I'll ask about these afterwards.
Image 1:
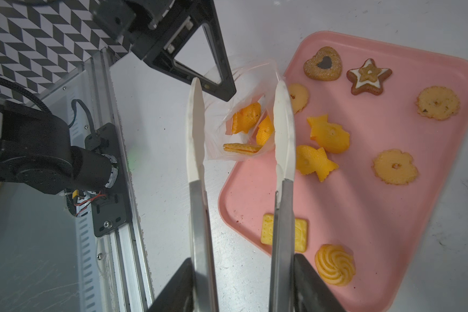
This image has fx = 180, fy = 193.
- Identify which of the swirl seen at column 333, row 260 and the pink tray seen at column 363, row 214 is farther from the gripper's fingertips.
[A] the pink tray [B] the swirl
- A
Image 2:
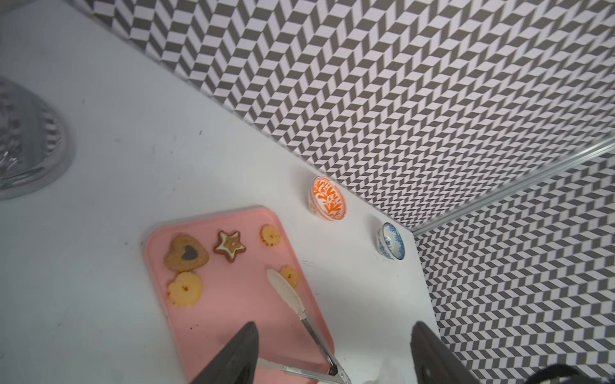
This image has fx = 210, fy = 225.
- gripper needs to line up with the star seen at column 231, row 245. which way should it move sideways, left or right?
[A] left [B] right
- A
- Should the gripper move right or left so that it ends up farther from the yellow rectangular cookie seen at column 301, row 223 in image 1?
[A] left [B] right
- A
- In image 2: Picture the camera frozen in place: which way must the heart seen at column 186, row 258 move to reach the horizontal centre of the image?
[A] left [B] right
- B
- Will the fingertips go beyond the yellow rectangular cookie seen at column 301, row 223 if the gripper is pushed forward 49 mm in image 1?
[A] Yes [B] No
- B
